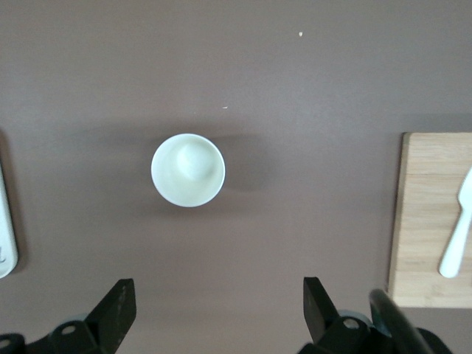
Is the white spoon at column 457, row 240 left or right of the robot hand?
right
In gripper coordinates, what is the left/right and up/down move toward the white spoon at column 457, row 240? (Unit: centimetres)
29.7 to the right, 4.4 down
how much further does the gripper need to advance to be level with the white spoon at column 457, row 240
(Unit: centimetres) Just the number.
19.5
